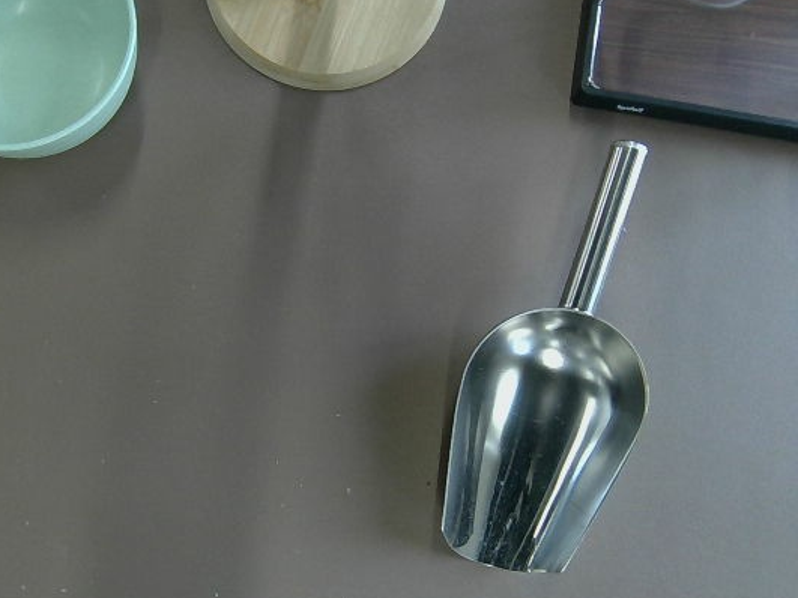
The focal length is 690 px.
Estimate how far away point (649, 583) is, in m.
0.389
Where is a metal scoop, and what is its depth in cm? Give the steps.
Position in the image: (552, 398)
Edge pixels: (497, 327), (647, 389)
Size in pixels = √((647 − 497)² + (389 − 327)²) = 162 px
Real size ≈ 8.4 cm
Depth = focal length × real size / size in pixels = 690 × 8.4 / 162 = 35.8 cm
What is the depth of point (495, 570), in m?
0.389
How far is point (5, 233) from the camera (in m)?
0.411
